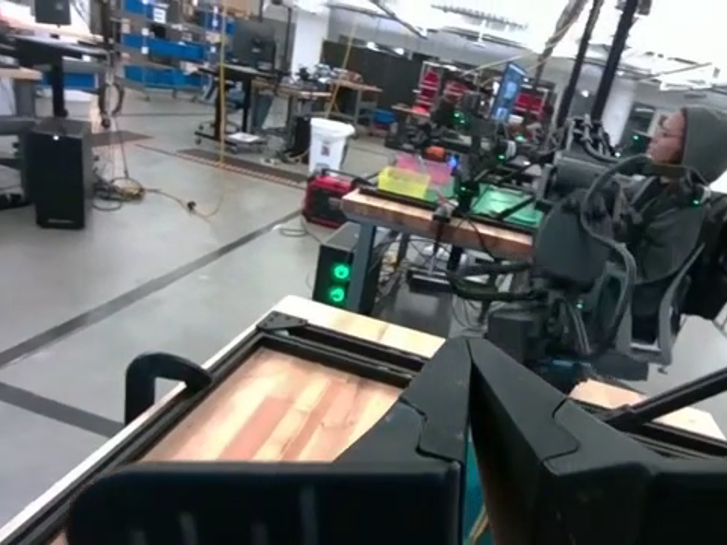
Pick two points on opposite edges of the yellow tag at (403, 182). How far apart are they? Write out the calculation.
True span ≈ 19.6 cm
Edges: (379, 177), (426, 187)
Apparent span = √((426 − 379)² + (187 − 177)²) = 48 px
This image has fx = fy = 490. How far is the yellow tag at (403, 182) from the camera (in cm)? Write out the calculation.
Depth = focal length × true span ÷ apparent span = 490 × 19.6 ÷ 48 = 200.1 cm
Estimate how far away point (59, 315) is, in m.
2.213
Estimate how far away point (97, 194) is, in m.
3.681
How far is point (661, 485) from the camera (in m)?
0.036
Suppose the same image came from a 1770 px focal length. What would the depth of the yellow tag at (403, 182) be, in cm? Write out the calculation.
Depth = focal length × true span ÷ apparent span = 1770 × 19.6 ÷ 48 = 722.8 cm
